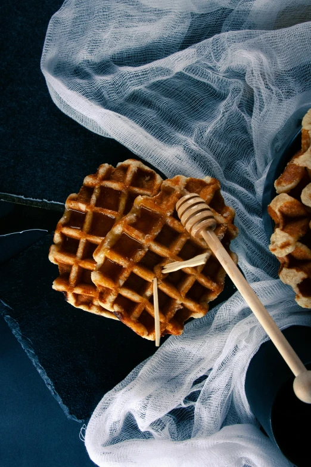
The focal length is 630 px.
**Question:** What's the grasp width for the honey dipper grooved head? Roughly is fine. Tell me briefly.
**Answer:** It's about 1 in across.

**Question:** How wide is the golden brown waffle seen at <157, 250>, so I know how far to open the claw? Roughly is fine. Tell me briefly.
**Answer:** 4 in

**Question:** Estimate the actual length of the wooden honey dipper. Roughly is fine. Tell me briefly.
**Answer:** It's about 6 in long.

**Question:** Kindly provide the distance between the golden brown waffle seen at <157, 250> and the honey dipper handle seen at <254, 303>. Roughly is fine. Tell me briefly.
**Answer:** 3 in

